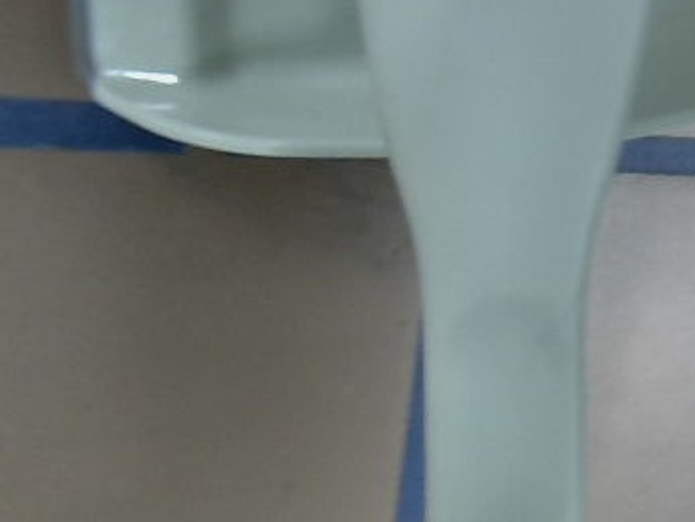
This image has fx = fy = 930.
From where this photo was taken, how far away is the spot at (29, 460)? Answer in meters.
approx. 0.228 m
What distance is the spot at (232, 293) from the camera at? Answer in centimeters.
approx. 22.7 cm
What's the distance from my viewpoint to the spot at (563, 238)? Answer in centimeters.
approx. 12.8 cm
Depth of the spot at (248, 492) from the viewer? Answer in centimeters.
approx. 24.8 cm
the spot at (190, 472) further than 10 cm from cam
yes
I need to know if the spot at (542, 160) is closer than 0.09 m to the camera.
no
